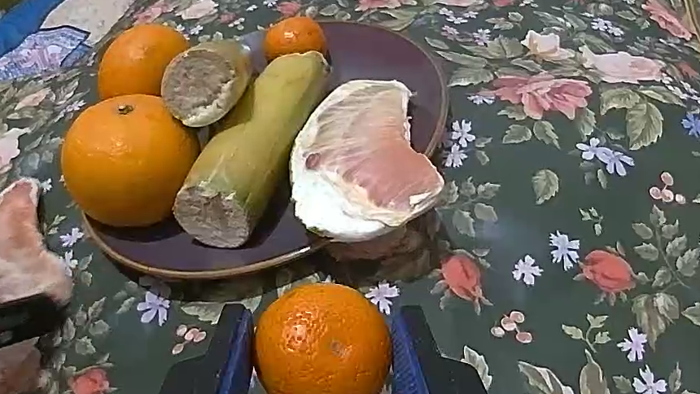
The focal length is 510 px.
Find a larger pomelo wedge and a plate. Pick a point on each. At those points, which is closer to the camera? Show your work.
Larger pomelo wedge: pixel (365, 165), depth: about 18.1 cm
Plate: pixel (397, 59), depth: about 26.2 cm
Compare the depths: 18.1 < 26.2
Answer: larger pomelo wedge
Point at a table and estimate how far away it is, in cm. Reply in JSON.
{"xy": [698, 165], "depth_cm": 19.6}
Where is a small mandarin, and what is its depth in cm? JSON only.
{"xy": [321, 350], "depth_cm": 10.9}
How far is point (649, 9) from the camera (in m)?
0.332
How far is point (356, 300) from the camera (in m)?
0.118
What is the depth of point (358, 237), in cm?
16.2
